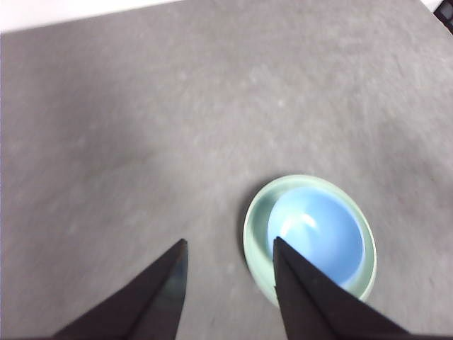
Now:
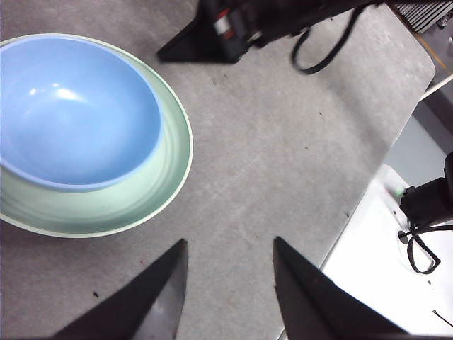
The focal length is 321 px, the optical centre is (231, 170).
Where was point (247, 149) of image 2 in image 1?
hidden
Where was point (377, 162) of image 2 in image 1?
out of view
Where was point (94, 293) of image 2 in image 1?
out of view
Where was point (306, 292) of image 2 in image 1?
on the gripper
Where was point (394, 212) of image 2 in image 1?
out of view
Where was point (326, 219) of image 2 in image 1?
out of view
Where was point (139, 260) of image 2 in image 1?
out of view
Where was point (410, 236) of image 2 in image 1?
out of view
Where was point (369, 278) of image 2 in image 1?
out of view
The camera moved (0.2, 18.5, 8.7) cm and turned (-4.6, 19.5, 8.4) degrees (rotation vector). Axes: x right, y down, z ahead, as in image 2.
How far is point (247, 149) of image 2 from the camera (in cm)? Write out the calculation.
Match in image 1: hidden, so can't triangulate
Depth by eye ~ 39.9 cm
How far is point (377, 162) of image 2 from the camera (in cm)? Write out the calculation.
Match in image 1: out of view, so can't triangulate
Depth by eye ~ 52.4 cm
